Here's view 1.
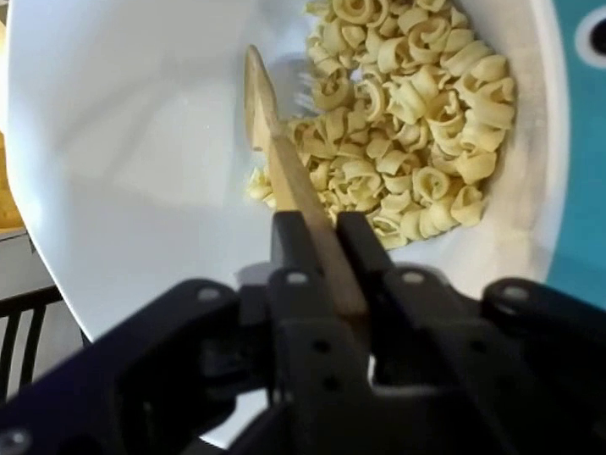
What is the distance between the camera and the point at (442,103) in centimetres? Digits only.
33.4
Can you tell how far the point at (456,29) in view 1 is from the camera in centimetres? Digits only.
32.4
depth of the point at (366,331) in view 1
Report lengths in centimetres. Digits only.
14.0
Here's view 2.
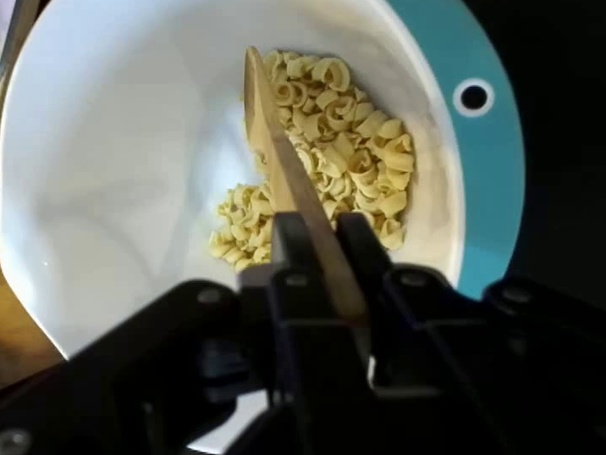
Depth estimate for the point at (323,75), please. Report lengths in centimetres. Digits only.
41.4
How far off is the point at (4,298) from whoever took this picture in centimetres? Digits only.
183.7
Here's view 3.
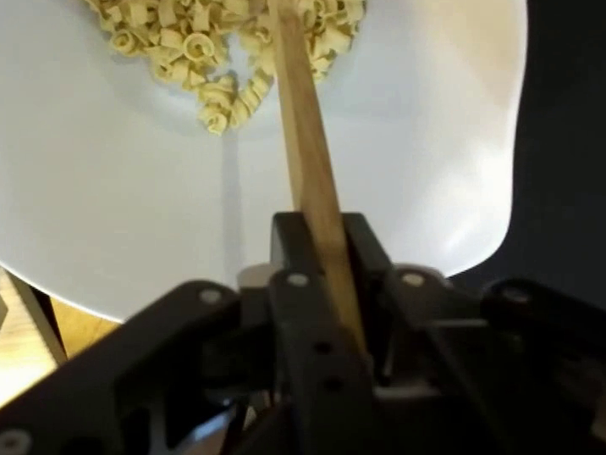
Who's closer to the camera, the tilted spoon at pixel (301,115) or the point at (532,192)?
tilted spoon at pixel (301,115)
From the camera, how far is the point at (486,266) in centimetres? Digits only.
47.6
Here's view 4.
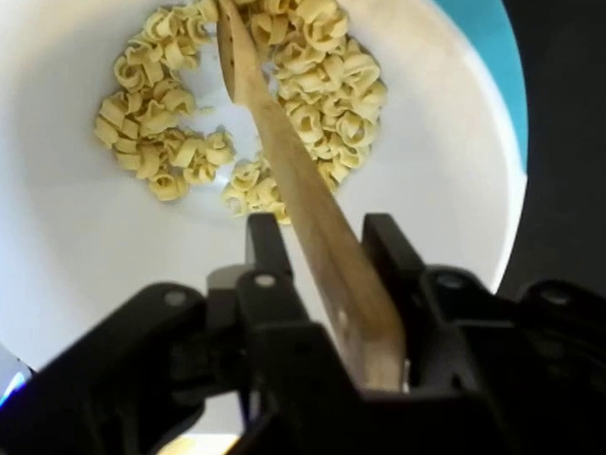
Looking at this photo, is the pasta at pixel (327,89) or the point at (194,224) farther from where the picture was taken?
point at (194,224)
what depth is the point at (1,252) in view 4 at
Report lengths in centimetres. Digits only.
32.5
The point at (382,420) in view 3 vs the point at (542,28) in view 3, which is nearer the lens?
point at (382,420) in view 3
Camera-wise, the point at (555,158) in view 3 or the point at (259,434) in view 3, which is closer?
point at (259,434) in view 3
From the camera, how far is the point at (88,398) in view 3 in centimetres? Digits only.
9.0
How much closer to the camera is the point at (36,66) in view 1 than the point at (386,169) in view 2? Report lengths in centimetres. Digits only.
7.8
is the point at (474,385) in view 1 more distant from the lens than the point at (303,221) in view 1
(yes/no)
No.
